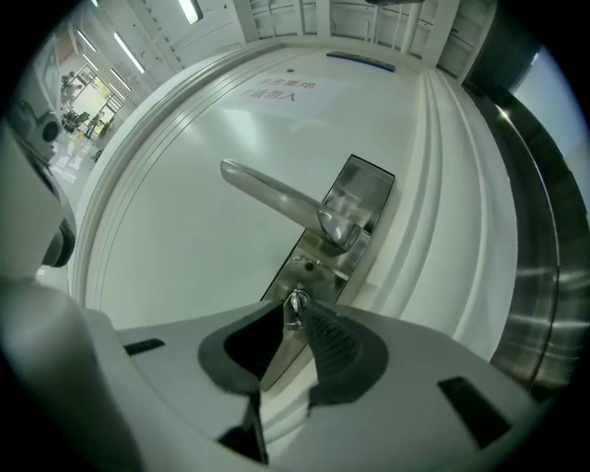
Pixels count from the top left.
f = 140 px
Where in the image do you see the steel lock plate, and how far from the camera (in inches)?
313,268, 5.4 inches
How much distance separates the camera from the smooth white door at 175,230?
7.2 inches
Point to a small metal key.
296,301
